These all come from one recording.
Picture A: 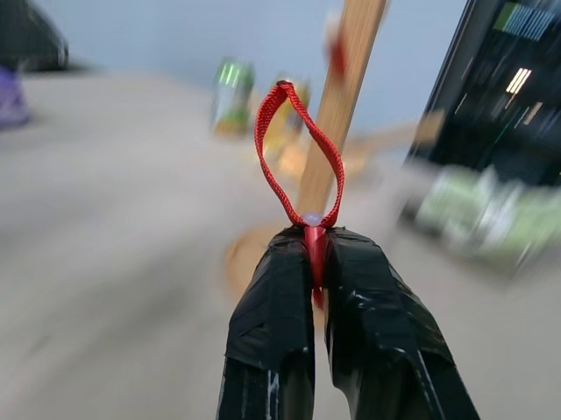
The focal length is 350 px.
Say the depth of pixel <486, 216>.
Estimated at 35.0 centimeters.
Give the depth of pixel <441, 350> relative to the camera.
Its depth is about 5.7 centimeters.
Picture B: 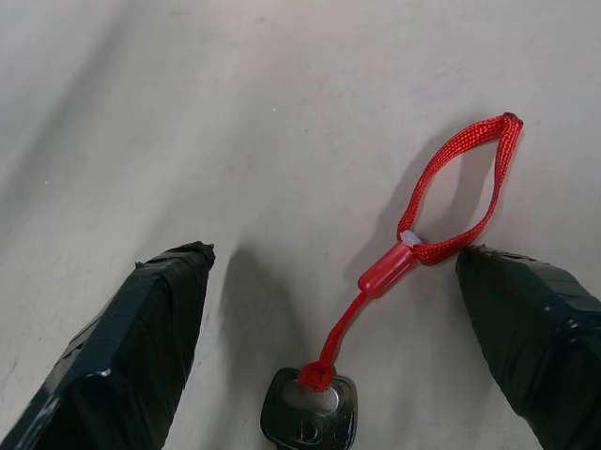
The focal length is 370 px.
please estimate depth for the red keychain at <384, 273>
The depth is 9.8 centimeters.
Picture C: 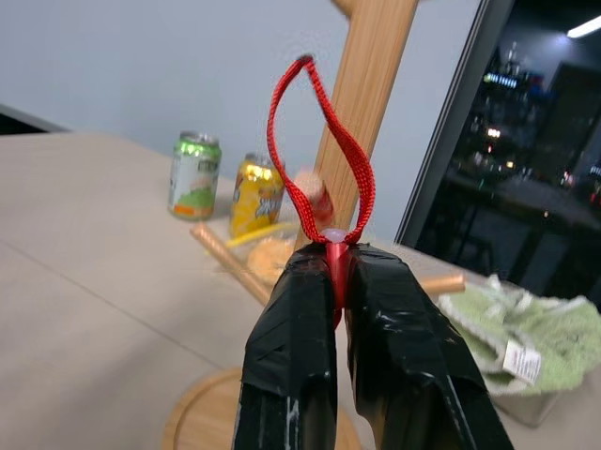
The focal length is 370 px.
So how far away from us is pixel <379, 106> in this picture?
Roughly 15.4 centimeters.
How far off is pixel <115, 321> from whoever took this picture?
Pixel <115, 321> sits about 29.6 centimeters away.
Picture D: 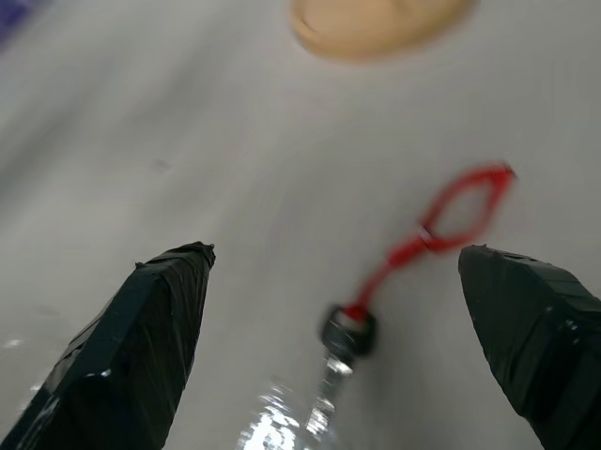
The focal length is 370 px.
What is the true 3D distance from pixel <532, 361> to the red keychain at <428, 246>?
I get 8.6 centimeters.
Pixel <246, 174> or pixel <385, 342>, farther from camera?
Pixel <246, 174> is farther.
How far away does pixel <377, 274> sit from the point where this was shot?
15.4 centimeters or so.
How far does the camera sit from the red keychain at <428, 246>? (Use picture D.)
15.2 centimeters.
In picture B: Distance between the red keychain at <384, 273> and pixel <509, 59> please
My estimate is 8.5 centimeters.
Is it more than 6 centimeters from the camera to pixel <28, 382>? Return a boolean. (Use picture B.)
true
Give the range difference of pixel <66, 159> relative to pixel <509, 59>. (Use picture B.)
Pixel <66, 159> is 2.6 centimeters farther back.
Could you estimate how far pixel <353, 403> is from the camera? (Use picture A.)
Estimated at 6.5 centimeters.
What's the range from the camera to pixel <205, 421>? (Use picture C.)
I'd say 22.1 centimeters.
